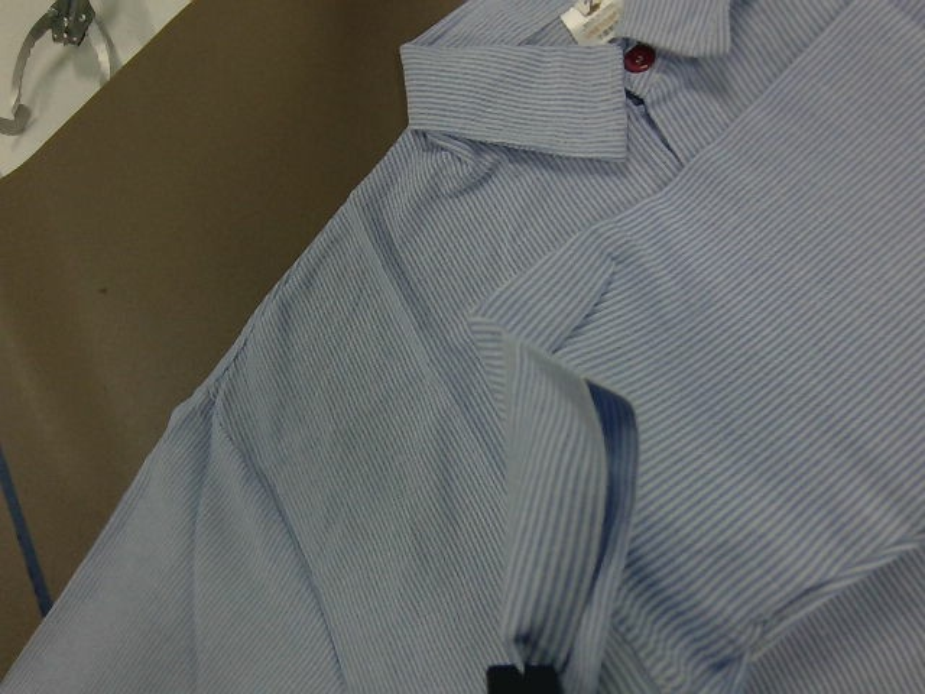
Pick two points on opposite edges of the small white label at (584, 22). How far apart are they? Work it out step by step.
Real size ≈ 2.4 cm
Edges: (564, 22), (616, 22)
Size in pixels = 616 - 564 = 52 px
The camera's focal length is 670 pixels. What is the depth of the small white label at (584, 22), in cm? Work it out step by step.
Depth = focal length × real size / size in pixels = 670 × 2.4 / 52 = 30.9 cm
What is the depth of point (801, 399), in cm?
25.0
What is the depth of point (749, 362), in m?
0.258
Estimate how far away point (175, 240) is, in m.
0.377
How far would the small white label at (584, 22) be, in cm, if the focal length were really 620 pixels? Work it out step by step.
Depth = focal length × real size / size in pixels = 620 × 2.4 / 52 = 28.6 cm
